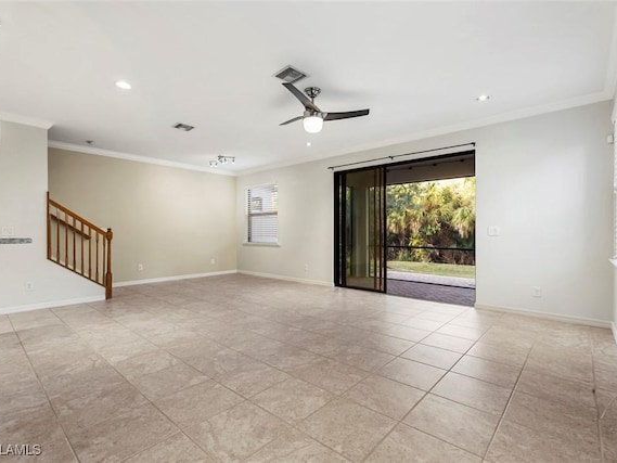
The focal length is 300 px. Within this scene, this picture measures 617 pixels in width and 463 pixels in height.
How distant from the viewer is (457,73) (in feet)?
9.67

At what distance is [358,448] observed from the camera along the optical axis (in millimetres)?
1501

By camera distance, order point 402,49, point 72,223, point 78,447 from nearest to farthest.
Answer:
point 78,447 → point 402,49 → point 72,223

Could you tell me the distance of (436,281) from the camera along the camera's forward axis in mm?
6903

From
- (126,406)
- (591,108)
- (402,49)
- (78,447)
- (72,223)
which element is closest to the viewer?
(78,447)

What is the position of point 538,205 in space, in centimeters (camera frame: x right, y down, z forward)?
(290, -33, 374)

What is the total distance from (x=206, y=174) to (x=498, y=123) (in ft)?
20.1

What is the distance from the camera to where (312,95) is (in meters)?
3.33

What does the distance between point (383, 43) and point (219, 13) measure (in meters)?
1.30

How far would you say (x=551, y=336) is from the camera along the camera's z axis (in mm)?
3076

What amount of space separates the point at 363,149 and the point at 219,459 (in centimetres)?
503

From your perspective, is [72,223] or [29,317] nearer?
[29,317]

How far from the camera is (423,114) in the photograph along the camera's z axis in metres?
4.02

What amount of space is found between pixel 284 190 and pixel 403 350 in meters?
4.82

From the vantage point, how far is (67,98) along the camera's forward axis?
11.7 ft

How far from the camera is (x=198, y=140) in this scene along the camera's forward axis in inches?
205

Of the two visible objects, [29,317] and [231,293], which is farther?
[231,293]

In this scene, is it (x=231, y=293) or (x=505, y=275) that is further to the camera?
(x=231, y=293)

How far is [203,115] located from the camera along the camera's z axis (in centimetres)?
409

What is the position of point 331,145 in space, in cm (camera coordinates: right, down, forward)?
(43, -160, 560)

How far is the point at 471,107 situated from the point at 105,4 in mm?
3853

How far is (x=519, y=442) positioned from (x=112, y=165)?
7.06 meters

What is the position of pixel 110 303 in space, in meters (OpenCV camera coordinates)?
(-3.10, 1.12, 4.75)
